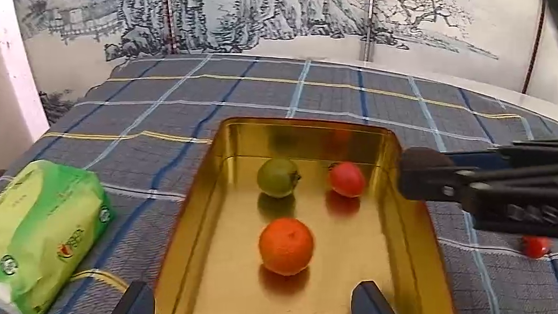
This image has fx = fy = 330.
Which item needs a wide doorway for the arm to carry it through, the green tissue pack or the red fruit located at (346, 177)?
The green tissue pack

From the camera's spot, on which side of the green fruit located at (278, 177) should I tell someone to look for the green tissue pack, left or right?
Left

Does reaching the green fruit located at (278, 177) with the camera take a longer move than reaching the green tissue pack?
Yes

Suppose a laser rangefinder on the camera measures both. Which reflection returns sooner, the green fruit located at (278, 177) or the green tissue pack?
The green tissue pack

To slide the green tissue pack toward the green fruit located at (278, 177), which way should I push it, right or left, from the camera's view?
Right

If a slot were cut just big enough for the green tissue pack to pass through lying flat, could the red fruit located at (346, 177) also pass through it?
Yes

